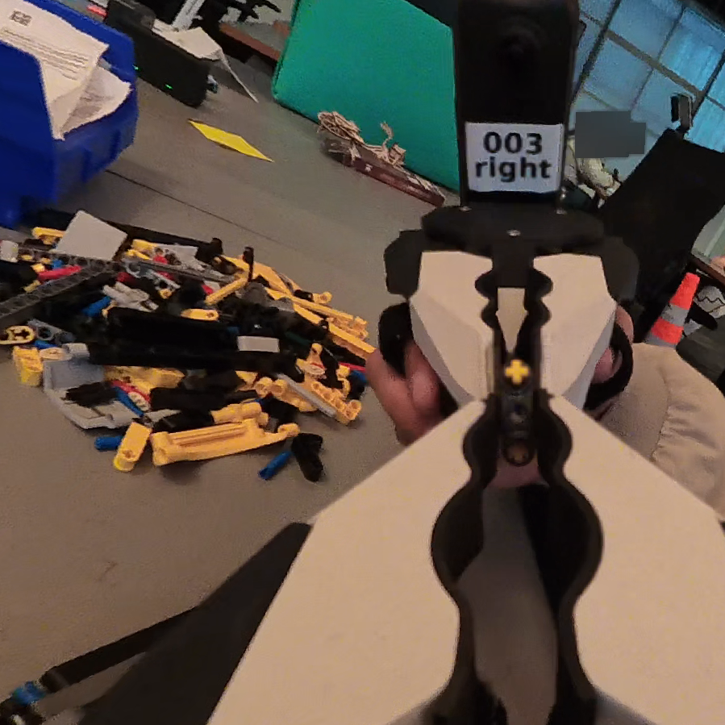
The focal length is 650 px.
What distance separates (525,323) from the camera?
243 mm

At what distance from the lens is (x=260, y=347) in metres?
0.390

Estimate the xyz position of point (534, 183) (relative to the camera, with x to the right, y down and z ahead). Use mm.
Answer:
(76, -75, 281)

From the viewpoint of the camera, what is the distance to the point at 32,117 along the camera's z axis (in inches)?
17.10

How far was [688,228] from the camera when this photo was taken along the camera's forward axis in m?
1.138

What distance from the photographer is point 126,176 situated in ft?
2.128

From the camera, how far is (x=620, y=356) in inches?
8.98

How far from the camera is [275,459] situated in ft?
1.104

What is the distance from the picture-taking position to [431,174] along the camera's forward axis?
4.615 feet

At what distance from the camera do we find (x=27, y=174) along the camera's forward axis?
0.452 meters

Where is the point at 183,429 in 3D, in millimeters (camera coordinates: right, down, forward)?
(-78, 35, 339)

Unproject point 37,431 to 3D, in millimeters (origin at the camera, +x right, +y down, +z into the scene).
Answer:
(-126, 32, 310)
